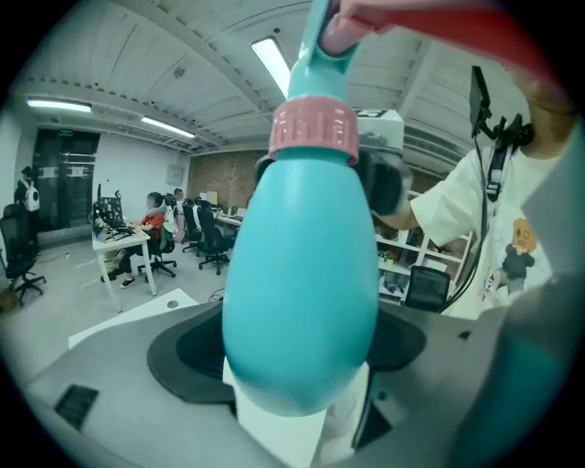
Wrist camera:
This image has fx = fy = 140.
range to the surface at (247,195) ... 337 centimetres
depth of the surface at (392,253) ... 241 centimetres
camera range to the bottle ... 5 centimetres
